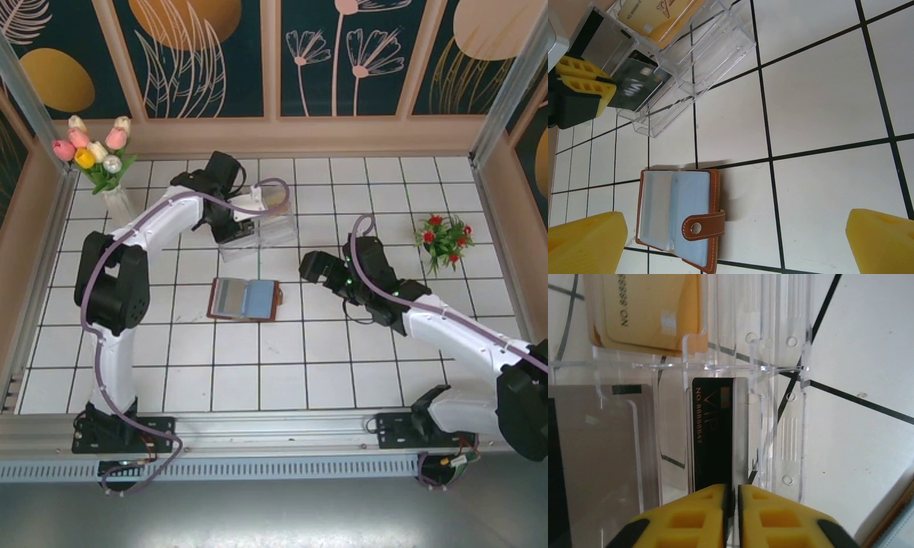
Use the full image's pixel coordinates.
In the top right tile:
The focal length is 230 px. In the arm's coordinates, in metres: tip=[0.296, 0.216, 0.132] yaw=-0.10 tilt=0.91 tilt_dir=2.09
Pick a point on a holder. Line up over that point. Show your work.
Holder: at (676, 211)
Going straight down, the gripper lands at: (822, 206)
Error right in the image: about -0.162 m
Error up in the image: about -0.008 m
Image right, in the arm's axes = (cos(yaw), sin(yaw)) = (cos(-0.10), sin(-0.10)) = (0.995, -0.100)
Image up, in the arm's axes = (-sin(yaw), cos(yaw)) = (0.100, 0.995)
Move = error right * image right + error up * image up = -0.162 * (0.995, -0.100) + (-0.008) * (0.100, 0.995) = (-0.162, 0.008) m
Target = tip + move = (0.296, 0.216) + (-0.162, 0.008) = (0.134, 0.224) m
Length of the move = sqrt((-0.162)^2 + 0.008^2) = 0.162 m
Lined up already (within 0.02 m)? 0.162 >= 0.02, so no
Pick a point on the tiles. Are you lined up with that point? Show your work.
Tiles: at (822, 102)
Going straight down, the gripper lands at: (822, 206)
Error right in the image: about 0.010 m
Error up in the image: about 0.088 m
Image right, in the arm's axes = (cos(yaw), sin(yaw)) = (cos(-0.10), sin(-0.10)) = (0.995, -0.100)
Image up, in the arm's axes = (-sin(yaw), cos(yaw)) = (0.100, 0.995)
Move = error right * image right + error up * image up = 0.010 * (0.995, -0.100) + 0.088 * (0.100, 0.995) = (0.019, 0.087) m
Target = tip + move = (0.296, 0.216) + (0.019, 0.087) = (0.315, 0.303) m
Length of the move = sqrt(0.019^2 + 0.087^2) = 0.089 m
Lined up (within 0.02 m)? 0.089 >= 0.02, so no
